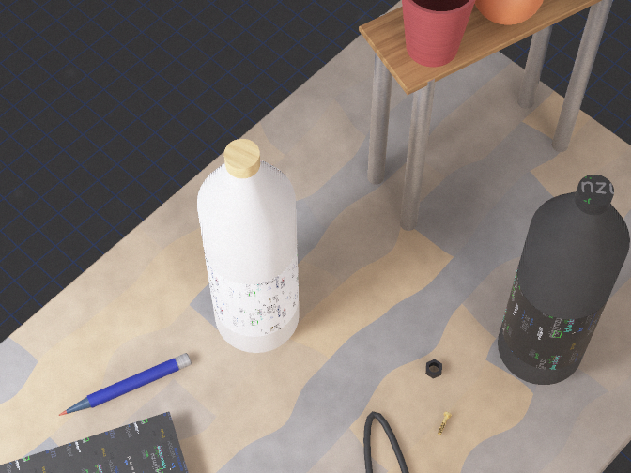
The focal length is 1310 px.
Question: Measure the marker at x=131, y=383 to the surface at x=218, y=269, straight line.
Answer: about 19 cm

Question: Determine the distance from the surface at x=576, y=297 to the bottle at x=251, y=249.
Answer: about 29 cm

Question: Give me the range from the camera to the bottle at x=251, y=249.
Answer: about 116 cm

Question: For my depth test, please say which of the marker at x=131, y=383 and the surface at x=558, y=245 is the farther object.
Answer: the marker at x=131, y=383

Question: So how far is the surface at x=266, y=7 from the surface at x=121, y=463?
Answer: about 159 cm

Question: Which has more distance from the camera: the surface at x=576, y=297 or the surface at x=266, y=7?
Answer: the surface at x=266, y=7

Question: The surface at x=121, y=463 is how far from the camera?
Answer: about 127 cm

